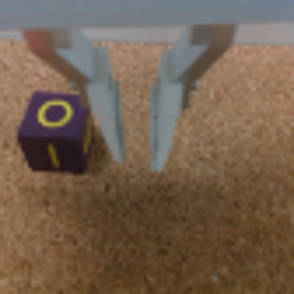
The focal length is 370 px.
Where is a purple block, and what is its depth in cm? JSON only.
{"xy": [54, 131], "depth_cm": 20.5}
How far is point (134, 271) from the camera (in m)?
0.191
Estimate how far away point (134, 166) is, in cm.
23.4
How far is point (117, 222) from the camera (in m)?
0.209
